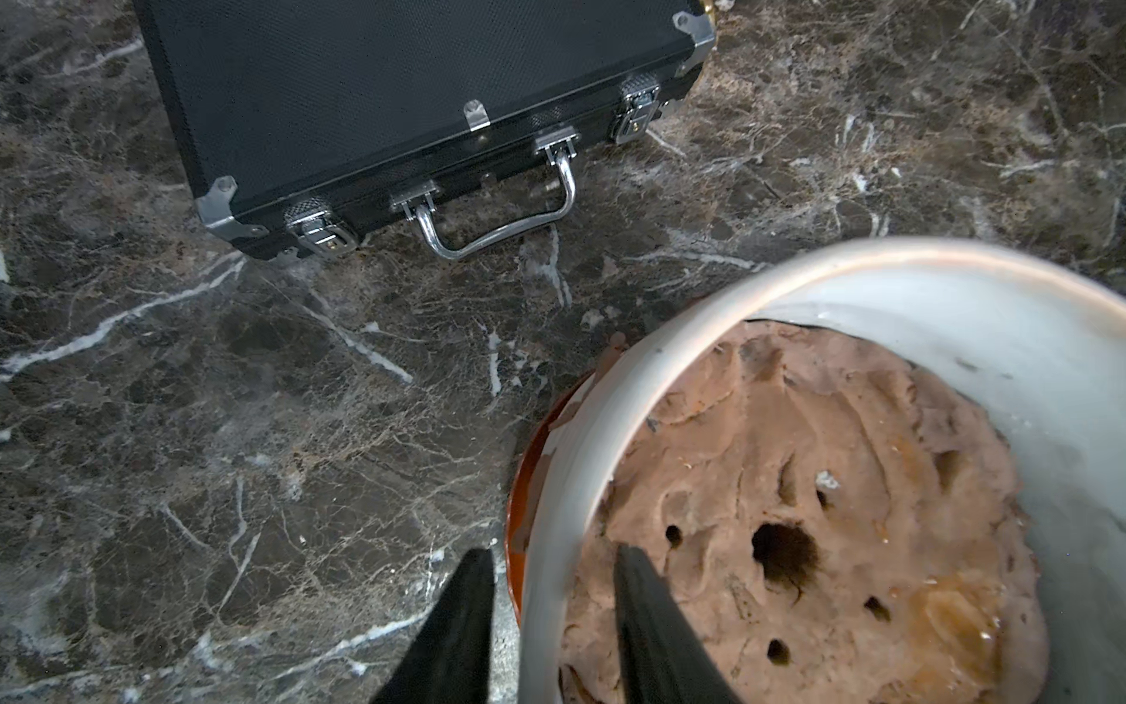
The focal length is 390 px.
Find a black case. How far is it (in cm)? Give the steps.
Position in the image: (396, 91)
Edges: (172, 130), (645, 130)
Size in the image = 645 - 172 = 473 px
Real size: about 26.7 cm
Depth = focal length * real size / size in the image = 390 * 26.7 / 473 = 22.0 cm
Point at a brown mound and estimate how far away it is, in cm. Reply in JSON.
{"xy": [792, 488], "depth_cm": 12.9}
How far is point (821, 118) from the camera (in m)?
0.292
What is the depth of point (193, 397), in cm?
24.3
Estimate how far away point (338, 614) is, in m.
0.232
